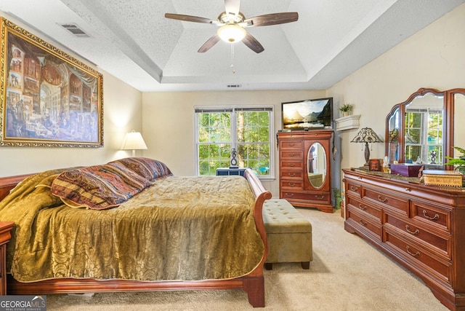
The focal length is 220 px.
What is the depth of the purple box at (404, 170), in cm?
232.5
